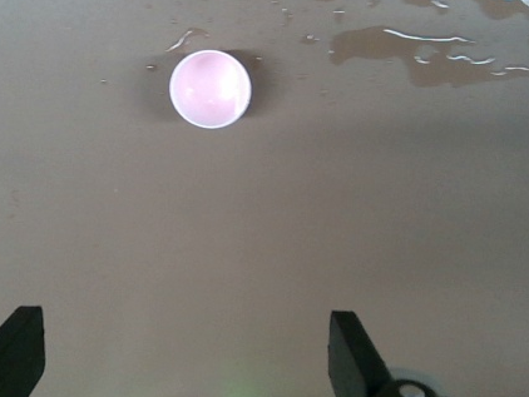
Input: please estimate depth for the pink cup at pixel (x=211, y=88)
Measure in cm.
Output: 51.1 centimetres
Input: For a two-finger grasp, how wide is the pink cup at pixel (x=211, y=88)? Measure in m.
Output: 0.082 metres
